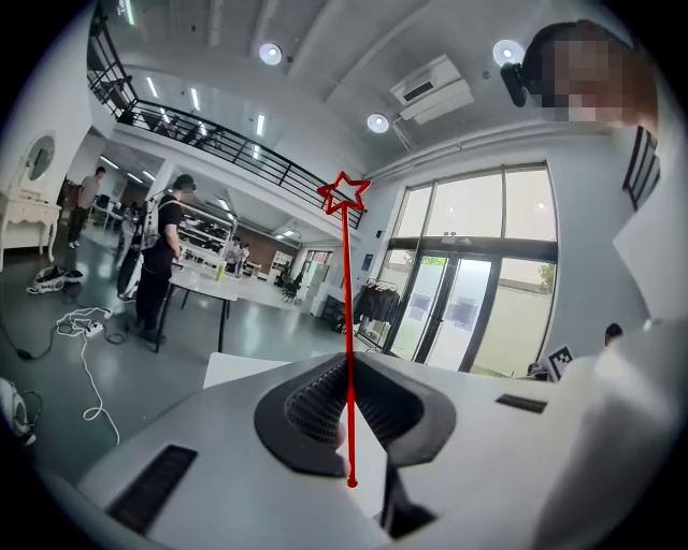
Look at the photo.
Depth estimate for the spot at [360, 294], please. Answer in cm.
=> 361.9 cm
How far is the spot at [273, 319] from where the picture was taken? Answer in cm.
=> 307.0 cm
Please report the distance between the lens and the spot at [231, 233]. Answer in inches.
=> 128.4 in
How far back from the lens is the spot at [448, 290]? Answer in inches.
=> 104.1 in
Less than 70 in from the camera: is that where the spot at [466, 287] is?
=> no
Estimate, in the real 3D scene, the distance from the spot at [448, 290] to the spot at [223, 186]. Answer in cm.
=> 564.9 cm
